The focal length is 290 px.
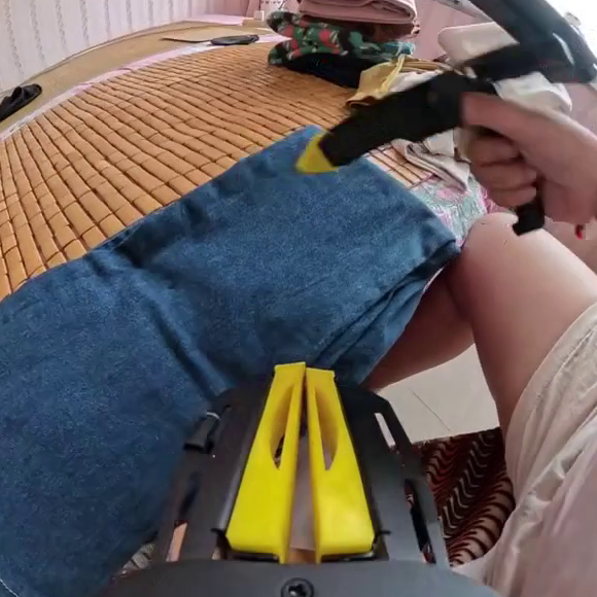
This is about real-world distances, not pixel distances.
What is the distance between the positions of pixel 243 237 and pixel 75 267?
0.164 metres

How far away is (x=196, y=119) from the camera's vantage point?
0.423 meters

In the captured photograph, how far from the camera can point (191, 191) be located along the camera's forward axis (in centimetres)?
29.0

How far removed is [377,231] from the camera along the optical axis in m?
0.291

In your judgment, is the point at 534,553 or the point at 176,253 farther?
the point at 176,253

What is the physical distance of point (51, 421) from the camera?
0.522 feet

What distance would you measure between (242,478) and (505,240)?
1.324 ft

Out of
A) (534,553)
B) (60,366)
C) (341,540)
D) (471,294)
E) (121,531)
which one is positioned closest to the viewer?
(341,540)

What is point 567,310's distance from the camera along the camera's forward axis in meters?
0.208

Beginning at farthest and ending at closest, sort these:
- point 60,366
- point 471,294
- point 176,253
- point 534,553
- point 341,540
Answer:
point 471,294 > point 176,253 > point 60,366 > point 534,553 > point 341,540

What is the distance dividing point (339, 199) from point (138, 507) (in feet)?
1.099

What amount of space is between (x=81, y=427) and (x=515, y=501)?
369 millimetres

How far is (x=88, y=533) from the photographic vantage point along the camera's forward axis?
0.126 metres

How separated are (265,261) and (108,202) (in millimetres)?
216

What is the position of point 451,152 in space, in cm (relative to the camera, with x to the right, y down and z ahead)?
(23.4, -24.3, 40.1)

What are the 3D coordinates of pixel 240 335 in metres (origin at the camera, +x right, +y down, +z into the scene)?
(-0.045, 0.027, 0.218)

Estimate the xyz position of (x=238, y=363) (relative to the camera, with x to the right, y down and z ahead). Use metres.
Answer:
(-0.045, 0.047, 0.209)

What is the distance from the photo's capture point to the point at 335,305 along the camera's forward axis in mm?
236

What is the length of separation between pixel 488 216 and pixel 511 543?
42.2cm

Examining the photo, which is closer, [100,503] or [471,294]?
[100,503]

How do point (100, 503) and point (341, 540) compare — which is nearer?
point (341, 540)

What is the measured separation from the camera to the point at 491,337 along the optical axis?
286 millimetres

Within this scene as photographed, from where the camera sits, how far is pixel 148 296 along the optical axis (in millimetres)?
220
